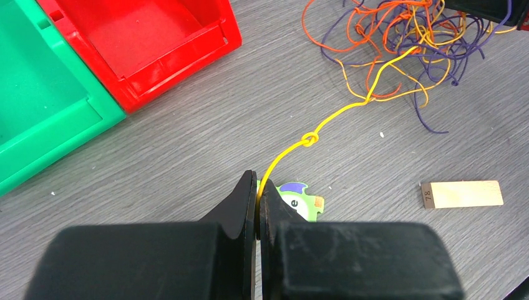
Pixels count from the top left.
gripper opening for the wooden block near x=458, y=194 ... 24 mm.
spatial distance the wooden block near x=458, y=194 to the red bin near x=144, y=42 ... 339 mm.
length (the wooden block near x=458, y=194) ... 78 mm.
